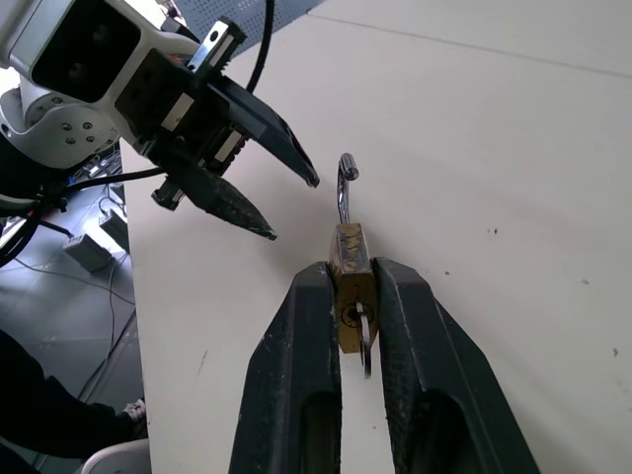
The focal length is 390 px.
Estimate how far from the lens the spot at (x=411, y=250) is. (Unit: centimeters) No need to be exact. Roughly 23 centimeters.
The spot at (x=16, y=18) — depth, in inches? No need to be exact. Roughly 6 inches.
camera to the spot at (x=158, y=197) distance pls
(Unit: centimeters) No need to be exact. Roughly 22 centimeters.
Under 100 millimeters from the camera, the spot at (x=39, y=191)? No.
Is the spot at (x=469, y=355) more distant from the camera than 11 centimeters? No.
